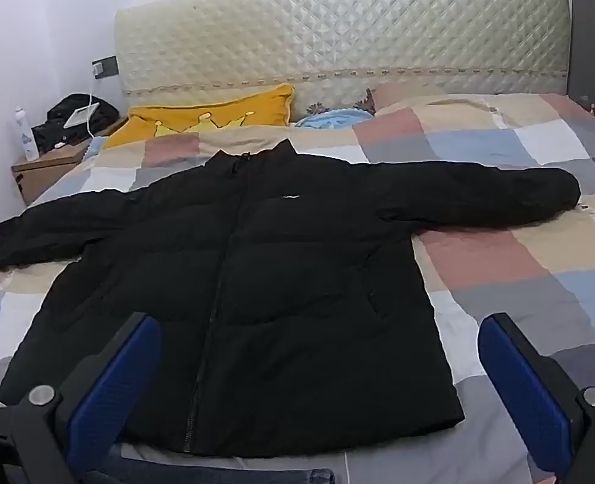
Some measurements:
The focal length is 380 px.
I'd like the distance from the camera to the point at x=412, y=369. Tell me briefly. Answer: I'd estimate 37.3 cm.
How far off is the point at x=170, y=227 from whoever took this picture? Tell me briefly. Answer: About 66.7 cm.
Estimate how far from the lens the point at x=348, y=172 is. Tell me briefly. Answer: I'd estimate 77.5 cm.
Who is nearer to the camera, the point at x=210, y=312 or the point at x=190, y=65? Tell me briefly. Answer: The point at x=210, y=312 is in front.
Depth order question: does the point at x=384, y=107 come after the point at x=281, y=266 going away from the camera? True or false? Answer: true
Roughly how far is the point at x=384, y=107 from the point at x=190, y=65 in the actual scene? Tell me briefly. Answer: Roughly 73.8 cm.
